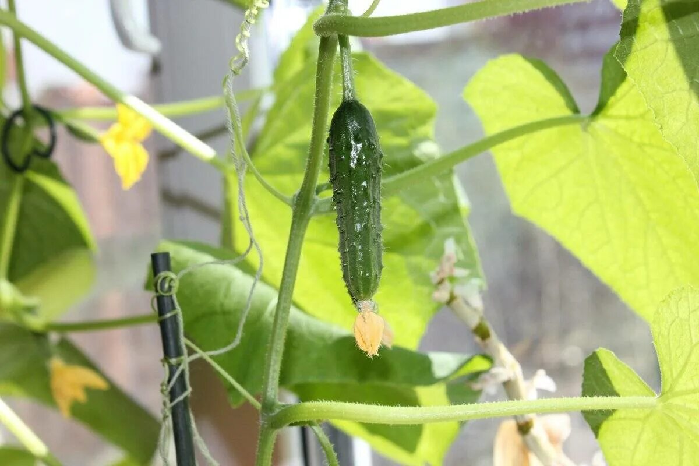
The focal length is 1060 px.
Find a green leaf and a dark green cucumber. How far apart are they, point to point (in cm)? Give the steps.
Green leaf: at (399, 211), depth ~ 55.0 cm
Dark green cucumber: at (357, 196), depth ~ 38.6 cm
Difference across the image ~ 2.3 cm
Depth difference = 55.0 - 38.6 = 16.4 cm
Straight-line distance = sqrt(difference across the image**2 + depth difference**2) = sqrt(2.3**2 + 16.4**2) = 16.6 cm
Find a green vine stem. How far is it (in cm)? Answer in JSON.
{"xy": [453, 410], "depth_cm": 39.0}
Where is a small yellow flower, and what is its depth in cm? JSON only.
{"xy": [127, 144], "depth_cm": 58.7}
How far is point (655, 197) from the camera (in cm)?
49.6
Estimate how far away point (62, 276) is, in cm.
69.2
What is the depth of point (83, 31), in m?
0.750
